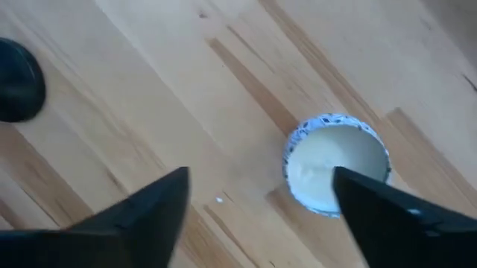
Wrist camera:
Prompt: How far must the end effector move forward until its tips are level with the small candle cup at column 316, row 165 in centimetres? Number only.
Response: 3.8

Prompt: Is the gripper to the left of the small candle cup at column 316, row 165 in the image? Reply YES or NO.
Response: YES.

